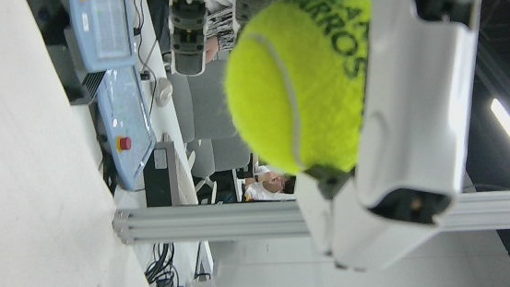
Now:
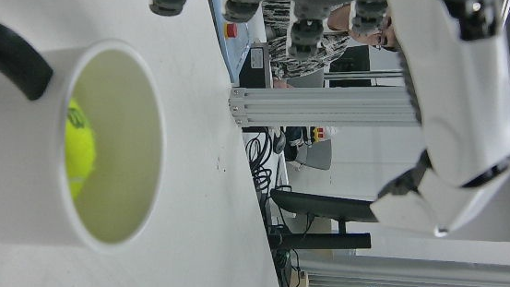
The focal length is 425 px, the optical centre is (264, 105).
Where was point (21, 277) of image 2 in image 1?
out of view
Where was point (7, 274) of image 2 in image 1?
out of view
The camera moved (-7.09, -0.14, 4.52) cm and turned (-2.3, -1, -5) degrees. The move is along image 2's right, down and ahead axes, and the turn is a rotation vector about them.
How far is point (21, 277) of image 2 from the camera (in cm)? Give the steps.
Same point in image 1: out of view, so can't triangulate
Depth ≈ 25.9 cm
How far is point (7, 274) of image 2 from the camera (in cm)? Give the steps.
Same point in image 1: out of view, so can't triangulate
Depth ≈ 24.8 cm
